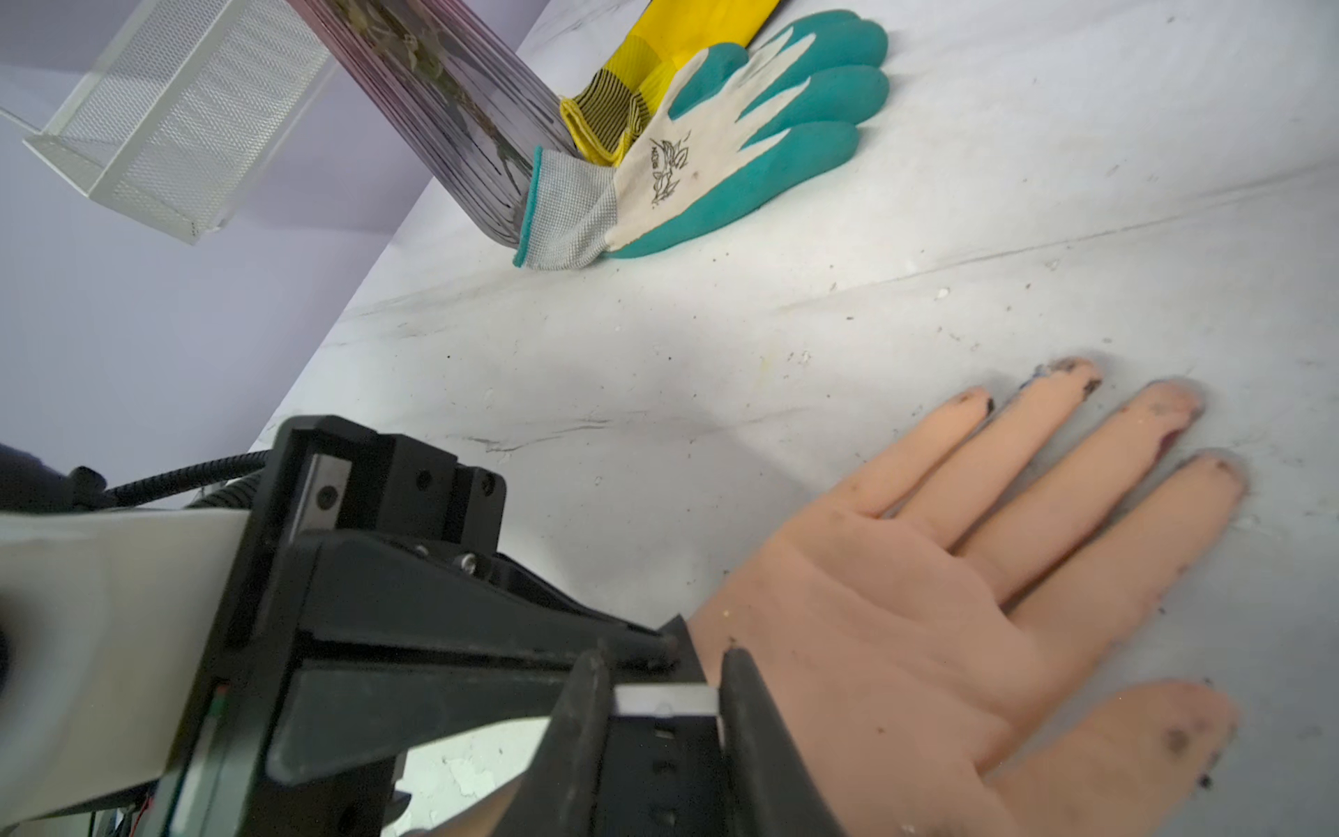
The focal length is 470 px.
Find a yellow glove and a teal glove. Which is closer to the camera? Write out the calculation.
Yellow glove: at (607, 117), depth ≈ 31.3 cm
Teal glove: at (755, 126), depth ≈ 23.5 cm
Comparison: 23.5 < 31.3
Closer to the camera: teal glove
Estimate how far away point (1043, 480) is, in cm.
14.5
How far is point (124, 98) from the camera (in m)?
0.395
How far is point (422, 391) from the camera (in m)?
0.362
